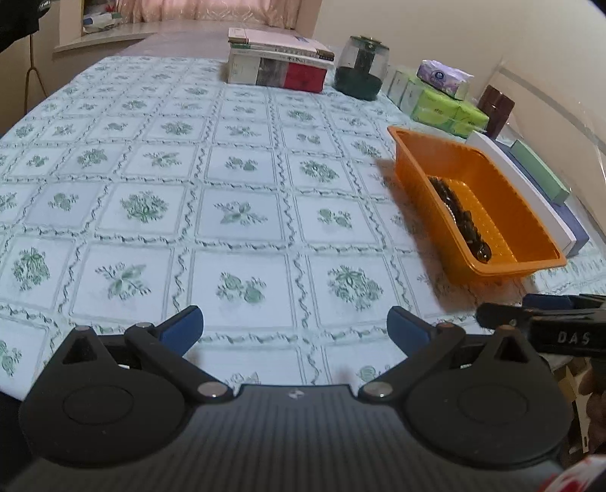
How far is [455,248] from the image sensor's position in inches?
9.74

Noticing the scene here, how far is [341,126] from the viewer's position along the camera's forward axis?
45.8cm

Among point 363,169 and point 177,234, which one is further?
point 363,169

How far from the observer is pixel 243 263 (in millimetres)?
232

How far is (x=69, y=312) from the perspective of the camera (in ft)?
0.523

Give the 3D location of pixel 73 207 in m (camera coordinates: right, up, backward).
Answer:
(-0.225, 0.032, -0.219)

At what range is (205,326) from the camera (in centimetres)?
18.8

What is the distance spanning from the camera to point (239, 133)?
0.373 meters

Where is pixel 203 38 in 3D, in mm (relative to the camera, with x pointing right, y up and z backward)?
(-366, 799, -862)

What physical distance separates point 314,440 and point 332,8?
5.091 feet

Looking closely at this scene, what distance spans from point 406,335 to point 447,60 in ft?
5.937

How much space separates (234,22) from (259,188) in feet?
6.184

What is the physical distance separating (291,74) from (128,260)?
0.526 m

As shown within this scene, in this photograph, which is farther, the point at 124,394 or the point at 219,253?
the point at 219,253

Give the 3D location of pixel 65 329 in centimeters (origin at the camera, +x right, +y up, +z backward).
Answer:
(-17.1, -6.7, -15.0)

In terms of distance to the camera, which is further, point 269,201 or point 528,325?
point 269,201

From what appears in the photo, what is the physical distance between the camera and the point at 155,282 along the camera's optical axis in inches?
7.86

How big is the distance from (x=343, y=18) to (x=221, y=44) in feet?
2.305

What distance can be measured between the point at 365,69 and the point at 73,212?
2.150 ft

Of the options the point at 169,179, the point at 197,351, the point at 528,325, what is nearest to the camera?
the point at 528,325

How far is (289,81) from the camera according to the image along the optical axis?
1.821ft

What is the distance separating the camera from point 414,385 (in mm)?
62

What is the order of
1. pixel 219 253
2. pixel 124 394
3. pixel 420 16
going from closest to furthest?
pixel 124 394, pixel 219 253, pixel 420 16
